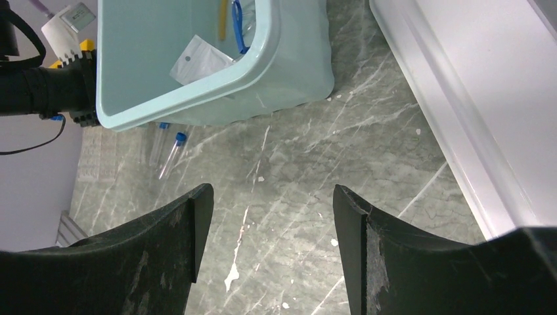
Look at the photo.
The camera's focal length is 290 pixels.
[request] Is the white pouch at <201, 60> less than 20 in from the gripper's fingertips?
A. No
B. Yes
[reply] B. Yes
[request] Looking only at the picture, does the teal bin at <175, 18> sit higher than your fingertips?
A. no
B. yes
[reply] B. yes
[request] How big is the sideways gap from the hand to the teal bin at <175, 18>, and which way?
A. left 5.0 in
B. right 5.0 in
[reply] A. left 5.0 in
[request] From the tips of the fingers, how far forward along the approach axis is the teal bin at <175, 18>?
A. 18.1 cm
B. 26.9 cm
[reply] B. 26.9 cm
